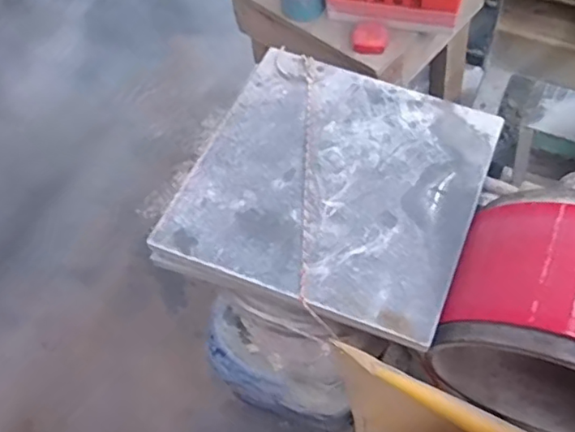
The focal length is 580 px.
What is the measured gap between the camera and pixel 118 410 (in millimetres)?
1311

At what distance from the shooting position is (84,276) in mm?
1461

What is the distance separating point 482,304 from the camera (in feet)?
1.90

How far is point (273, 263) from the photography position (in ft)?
2.04

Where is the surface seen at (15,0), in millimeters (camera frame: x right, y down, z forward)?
(-843, -672, 1989)

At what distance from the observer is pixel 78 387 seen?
134.5 centimetres

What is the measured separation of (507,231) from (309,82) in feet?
1.03

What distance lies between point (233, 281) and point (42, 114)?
136.0 centimetres

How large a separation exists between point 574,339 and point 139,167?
1327mm

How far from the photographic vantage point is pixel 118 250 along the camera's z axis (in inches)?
57.60

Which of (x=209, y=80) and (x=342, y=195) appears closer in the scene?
(x=342, y=195)

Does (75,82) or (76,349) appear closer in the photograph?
(76,349)

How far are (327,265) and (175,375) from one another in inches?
33.02

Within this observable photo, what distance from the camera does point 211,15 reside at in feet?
6.24

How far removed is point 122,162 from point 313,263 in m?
1.14

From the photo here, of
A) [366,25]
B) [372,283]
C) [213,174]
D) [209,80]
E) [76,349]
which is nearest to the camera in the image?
[372,283]

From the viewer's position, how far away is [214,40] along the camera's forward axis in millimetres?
1849

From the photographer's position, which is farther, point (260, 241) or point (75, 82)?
point (75, 82)

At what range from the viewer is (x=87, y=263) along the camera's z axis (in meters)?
1.47

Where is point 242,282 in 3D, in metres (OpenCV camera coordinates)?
(-0.047, 0.072, 0.626)

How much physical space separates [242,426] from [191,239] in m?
0.77

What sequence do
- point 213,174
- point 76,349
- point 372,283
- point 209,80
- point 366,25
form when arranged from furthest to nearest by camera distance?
point 209,80
point 76,349
point 366,25
point 213,174
point 372,283

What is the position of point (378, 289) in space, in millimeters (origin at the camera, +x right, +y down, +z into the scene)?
(95, 77, 598)
